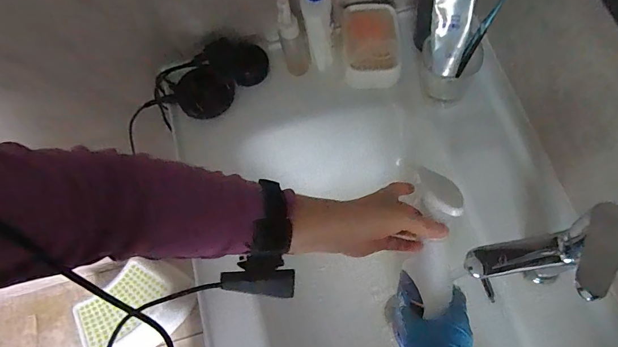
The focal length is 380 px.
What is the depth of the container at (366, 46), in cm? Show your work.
Edges: (370, 3), (370, 89)
Actual span ≈ 13.7 cm
Span in the image = 89 - 3 = 86 px
Distance from the camera = focal length * actual span / span in the image = 380 * 13.7 / 86 = 60.5 cm
